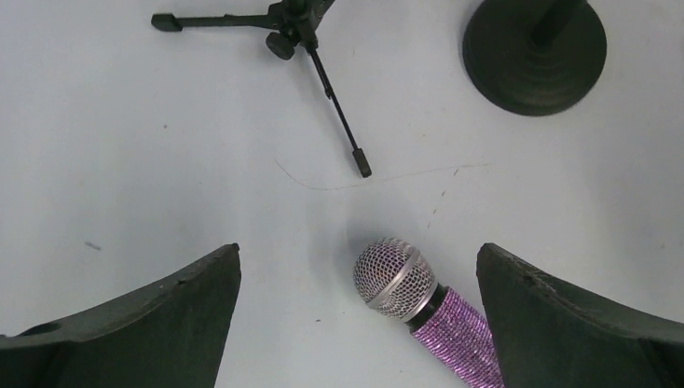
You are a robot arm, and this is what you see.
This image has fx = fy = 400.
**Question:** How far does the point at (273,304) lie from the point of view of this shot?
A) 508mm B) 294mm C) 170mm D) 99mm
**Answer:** B)

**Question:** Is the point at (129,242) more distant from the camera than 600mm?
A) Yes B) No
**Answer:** B)

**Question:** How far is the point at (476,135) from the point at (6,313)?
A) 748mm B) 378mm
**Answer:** B)

